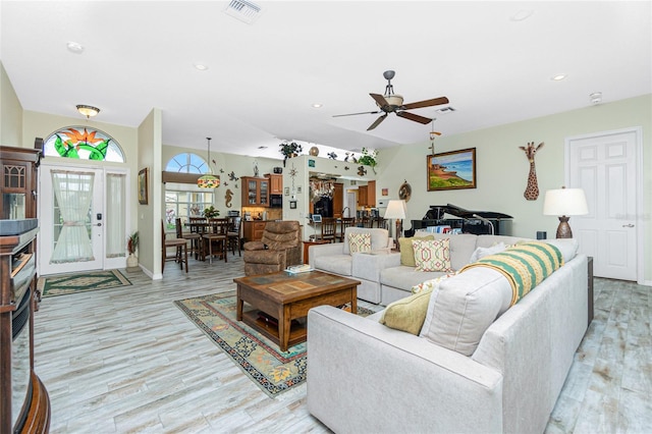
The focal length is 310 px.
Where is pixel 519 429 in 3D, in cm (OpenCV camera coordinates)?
(72, 79, 114)

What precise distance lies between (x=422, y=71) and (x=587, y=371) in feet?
10.8

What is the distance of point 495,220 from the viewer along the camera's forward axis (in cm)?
545

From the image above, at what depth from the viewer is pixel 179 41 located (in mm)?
2982

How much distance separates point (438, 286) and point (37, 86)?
18.2 ft

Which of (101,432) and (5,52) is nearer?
(101,432)

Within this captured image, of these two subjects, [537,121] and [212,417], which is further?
[537,121]

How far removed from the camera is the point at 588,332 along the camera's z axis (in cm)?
283

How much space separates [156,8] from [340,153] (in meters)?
6.79

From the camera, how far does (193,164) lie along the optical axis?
8.17m

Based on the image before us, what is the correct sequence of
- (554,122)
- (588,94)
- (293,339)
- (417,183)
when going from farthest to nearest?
(417,183), (554,122), (588,94), (293,339)

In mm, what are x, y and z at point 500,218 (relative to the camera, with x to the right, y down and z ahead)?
(3179, 28, 5555)

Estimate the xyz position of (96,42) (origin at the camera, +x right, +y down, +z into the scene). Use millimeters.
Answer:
(-2269, -1726, 3016)

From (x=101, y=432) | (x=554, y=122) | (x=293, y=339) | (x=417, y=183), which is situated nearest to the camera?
(x=101, y=432)

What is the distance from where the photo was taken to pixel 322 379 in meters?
1.54

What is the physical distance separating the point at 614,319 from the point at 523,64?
2.91m

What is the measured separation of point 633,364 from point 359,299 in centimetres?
241

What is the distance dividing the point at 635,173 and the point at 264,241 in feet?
19.4

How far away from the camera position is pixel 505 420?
40.6 inches

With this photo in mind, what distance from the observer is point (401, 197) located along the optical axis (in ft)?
24.5

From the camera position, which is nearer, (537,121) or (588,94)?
(588,94)

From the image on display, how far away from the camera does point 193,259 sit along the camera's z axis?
7066 millimetres

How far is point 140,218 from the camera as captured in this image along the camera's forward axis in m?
5.89
